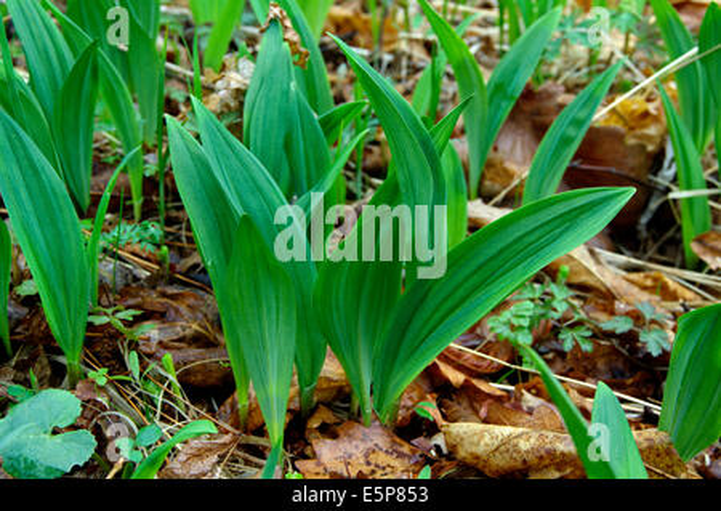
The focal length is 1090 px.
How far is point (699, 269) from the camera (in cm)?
87.7
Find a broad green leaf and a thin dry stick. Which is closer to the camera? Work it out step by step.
Broad green leaf: pixel (261, 212), depth ~ 57.2 cm
Thin dry stick: pixel (558, 377), depth ~ 71.0 cm
Compare the depths: 57.2 < 71.0
Closer to the camera: broad green leaf
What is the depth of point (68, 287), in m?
0.590
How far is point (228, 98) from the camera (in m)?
0.777
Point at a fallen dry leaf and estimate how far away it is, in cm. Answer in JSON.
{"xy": [548, 452], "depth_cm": 60.2}
